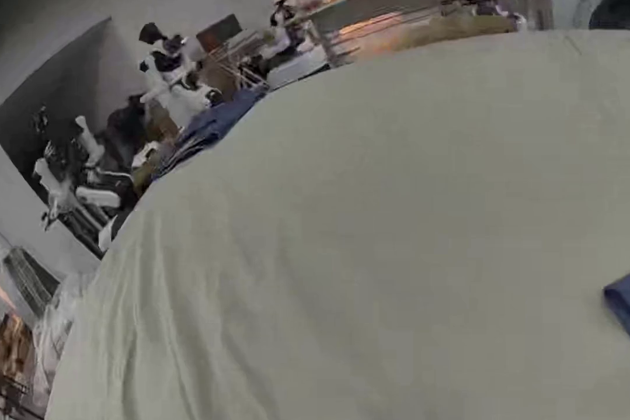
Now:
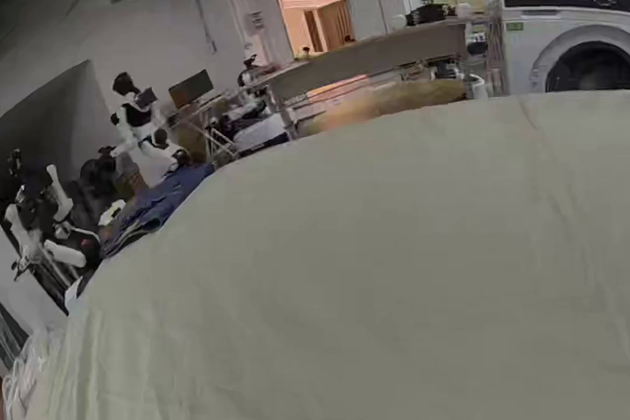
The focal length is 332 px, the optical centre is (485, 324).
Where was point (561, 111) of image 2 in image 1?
[604, 46]
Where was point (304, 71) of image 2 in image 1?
[348, 6]
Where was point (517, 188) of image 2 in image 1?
[566, 99]
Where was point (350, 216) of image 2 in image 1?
[419, 115]
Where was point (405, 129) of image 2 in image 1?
[459, 54]
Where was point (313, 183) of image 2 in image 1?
[377, 95]
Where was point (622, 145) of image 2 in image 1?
out of view
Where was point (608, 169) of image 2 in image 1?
out of view
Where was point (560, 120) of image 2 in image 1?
[603, 53]
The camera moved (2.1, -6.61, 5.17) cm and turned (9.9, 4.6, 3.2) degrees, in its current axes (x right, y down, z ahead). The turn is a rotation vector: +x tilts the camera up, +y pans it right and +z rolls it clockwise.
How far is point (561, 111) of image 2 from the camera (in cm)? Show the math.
In image 1: (604, 46)
Lens distortion: too large to triangulate
Depth ≈ 47.2 cm
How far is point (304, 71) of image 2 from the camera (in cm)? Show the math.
In image 1: (348, 6)
Lens distortion: too large to triangulate
Depth ≈ 76.0 cm
